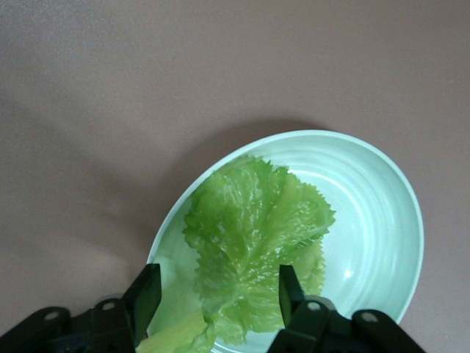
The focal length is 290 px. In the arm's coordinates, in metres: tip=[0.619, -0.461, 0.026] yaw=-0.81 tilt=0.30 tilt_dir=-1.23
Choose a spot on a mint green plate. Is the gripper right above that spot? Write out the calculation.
Mint green plate: pixel (374, 242)
Going straight down, the gripper lands at: (218, 285)
Offset right in the picture ≈ 0.124 m
Offset up in the picture ≈ 0.004 m
Picture right, in the arm's axes = (cos(yaw), sin(yaw)) = (cos(-0.81), sin(-0.81)) = (0.689, -0.724)
Picture up, in the arm's axes = (-sin(yaw), cos(yaw)) = (0.724, 0.689)
Move = offset right · picture right + offset up · picture up = 0.124 · (0.689, -0.724) + 0.004 · (0.724, 0.689) = (0.088, -0.087) m
Target = tip + move = (0.619, -0.461) + (0.088, -0.087) = (0.707, -0.548) m
Distance to move = √(0.088² + (-0.087)²) = 0.124 m
Lined up (within 0.02 m)? 0.124 ≥ 0.02, so no
